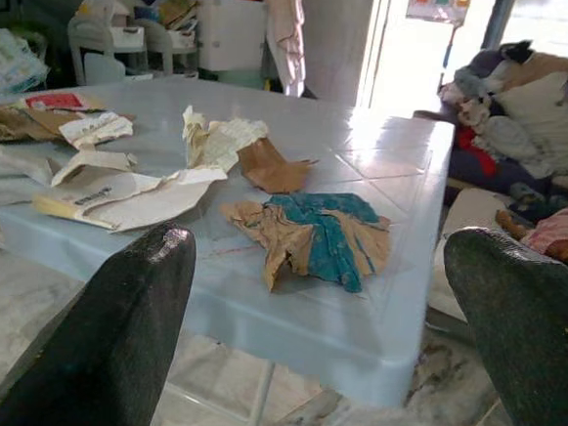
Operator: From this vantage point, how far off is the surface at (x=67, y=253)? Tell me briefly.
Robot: The camera is separated from the surface at (x=67, y=253) by 30.6 centimeters.
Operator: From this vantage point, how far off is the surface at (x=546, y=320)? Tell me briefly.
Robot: The camera is separated from the surface at (x=546, y=320) by 6.7 centimeters.
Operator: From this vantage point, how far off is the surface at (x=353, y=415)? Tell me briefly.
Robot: The camera is separated from the surface at (x=353, y=415) by 101.2 centimeters.
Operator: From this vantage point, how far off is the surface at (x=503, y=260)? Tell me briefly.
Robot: The camera is separated from the surface at (x=503, y=260) by 8.0 centimeters.
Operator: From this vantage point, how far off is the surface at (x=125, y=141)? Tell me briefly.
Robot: The camera is separated from the surface at (x=125, y=141) by 53.0 centimeters.
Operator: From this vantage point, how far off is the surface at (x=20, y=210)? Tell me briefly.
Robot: The camera is separated from the surface at (x=20, y=210) by 33.6 centimeters.
